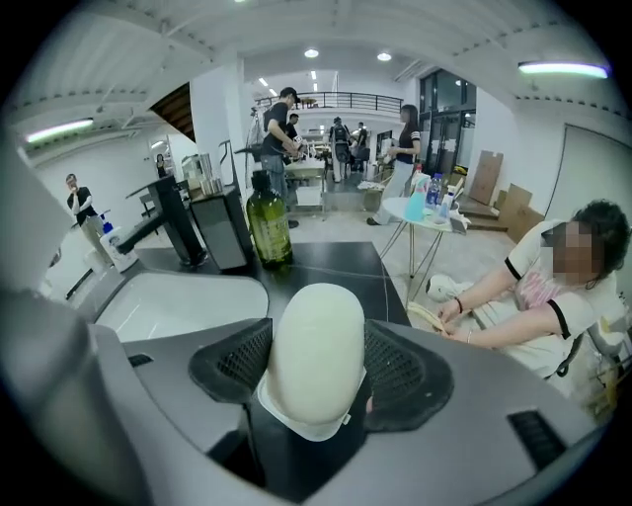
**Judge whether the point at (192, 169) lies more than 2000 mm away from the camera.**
yes

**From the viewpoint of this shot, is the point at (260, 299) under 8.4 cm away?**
no

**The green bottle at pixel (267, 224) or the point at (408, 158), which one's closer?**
the green bottle at pixel (267, 224)

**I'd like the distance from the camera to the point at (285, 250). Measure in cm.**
25.4 cm

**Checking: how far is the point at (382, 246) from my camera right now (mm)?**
1620 mm

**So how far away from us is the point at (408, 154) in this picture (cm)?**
145.2 cm

